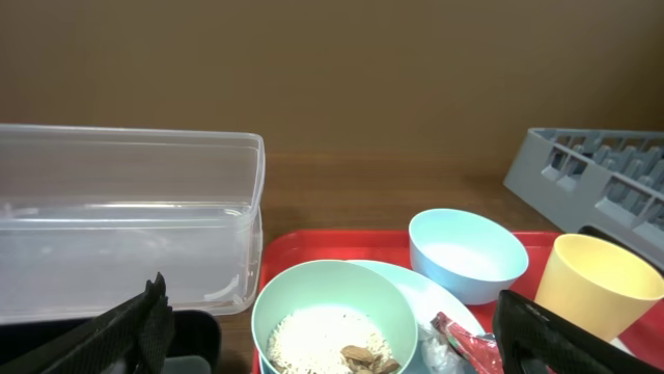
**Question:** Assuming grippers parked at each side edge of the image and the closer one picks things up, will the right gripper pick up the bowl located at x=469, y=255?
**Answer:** yes

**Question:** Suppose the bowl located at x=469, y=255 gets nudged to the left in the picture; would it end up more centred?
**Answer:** yes

